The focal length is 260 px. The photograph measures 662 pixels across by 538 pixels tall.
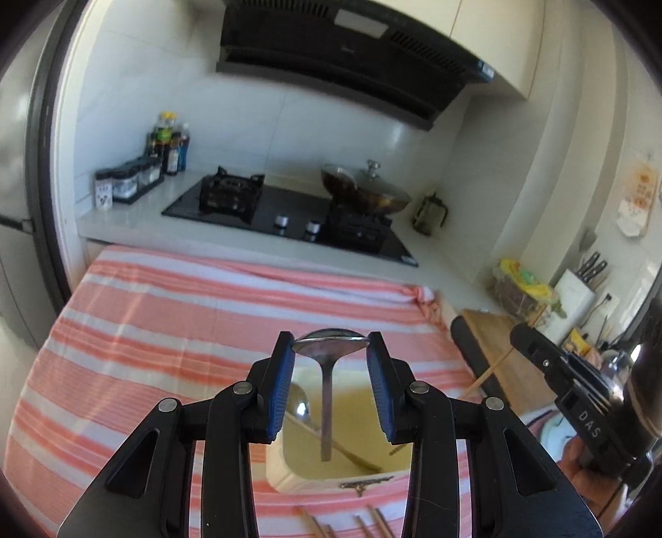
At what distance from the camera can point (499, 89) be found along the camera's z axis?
0.61 m

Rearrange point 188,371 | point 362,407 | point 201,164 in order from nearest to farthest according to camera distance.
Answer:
point 362,407
point 188,371
point 201,164

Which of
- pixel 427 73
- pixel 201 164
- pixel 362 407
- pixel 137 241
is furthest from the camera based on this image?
pixel 201 164

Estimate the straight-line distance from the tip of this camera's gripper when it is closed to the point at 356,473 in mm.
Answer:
255

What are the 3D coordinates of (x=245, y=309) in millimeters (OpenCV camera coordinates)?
(-158, 68, 468)

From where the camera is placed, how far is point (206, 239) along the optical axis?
20.84 inches

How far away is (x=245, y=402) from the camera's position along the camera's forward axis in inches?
2.78

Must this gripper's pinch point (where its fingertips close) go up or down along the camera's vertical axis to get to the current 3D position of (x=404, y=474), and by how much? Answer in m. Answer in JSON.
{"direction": "down", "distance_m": 0.167}

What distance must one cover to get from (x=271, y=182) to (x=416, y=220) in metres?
0.66

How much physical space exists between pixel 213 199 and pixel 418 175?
2.901ft

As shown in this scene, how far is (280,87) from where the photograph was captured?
79.9cm

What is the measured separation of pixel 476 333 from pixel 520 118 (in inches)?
31.13

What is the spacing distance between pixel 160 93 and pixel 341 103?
726 millimetres

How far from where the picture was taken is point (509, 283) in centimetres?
69.0

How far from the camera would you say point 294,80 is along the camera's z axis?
73.0 centimetres

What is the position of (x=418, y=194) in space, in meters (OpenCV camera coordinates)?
(0.430, -0.376, 1.125)

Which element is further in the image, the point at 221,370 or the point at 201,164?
the point at 201,164

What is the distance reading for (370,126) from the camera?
937mm

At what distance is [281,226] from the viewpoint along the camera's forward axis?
26.51 inches

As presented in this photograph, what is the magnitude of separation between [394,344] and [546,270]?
0.68 meters

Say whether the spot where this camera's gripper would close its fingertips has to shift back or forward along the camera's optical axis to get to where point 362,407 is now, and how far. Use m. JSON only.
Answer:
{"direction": "forward", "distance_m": 0.163}

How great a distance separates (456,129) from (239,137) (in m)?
0.98

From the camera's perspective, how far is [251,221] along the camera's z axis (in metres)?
0.67

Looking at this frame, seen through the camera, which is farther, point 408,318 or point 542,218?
point 542,218

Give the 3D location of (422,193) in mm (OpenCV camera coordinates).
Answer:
(449, -385, 1122)

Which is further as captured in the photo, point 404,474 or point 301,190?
point 301,190

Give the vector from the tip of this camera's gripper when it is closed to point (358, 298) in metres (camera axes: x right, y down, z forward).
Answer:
(0.073, 0.024, 0.476)
